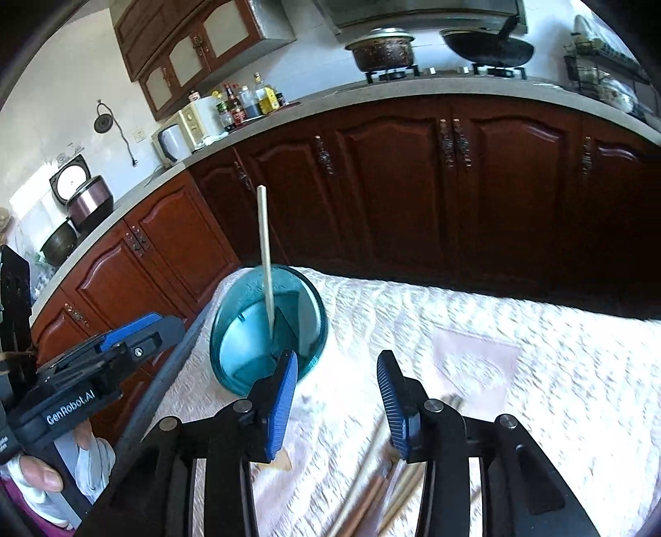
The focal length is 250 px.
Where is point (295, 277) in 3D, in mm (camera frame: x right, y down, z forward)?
(-35, -15, 237)

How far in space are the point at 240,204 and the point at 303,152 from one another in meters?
0.466

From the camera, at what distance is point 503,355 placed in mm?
219

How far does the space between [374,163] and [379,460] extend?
77.4cm

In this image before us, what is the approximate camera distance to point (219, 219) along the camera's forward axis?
4.085 ft

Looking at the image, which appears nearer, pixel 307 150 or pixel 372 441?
pixel 372 441

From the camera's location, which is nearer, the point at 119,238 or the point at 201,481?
the point at 201,481

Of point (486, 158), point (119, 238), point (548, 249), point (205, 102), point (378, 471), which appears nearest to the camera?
point (378, 471)

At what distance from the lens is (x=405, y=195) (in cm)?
76.3

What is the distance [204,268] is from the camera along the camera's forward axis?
1.257m

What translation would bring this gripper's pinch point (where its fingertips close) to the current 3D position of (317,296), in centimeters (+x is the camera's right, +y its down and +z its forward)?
(-1.5, -3.4, 9.1)

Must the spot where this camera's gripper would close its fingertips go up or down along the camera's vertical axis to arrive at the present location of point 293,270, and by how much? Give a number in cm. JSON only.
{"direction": "up", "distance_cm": 5.8}

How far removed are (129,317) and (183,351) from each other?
37.6 cm

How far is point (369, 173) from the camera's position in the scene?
75.8 centimetres

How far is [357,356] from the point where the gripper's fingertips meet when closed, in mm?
180

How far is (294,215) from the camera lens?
3.369 ft

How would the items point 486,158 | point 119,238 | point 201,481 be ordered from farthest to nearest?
point 119,238
point 486,158
point 201,481

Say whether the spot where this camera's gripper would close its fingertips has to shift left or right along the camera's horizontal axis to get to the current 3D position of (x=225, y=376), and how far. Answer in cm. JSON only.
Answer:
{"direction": "left", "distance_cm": 9.9}

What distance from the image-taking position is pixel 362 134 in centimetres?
65.8

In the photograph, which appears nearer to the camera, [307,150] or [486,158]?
[486,158]

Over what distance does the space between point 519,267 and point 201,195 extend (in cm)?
148.6

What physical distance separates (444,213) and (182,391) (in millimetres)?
844

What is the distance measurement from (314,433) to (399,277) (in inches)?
35.07

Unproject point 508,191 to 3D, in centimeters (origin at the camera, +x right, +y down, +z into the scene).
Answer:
(52.0, -30.4, 57.8)

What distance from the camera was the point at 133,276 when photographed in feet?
2.941

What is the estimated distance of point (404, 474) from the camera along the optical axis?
0.640 ft

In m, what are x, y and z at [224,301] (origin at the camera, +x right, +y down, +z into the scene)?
(-0.112, 0.008, 0.245)
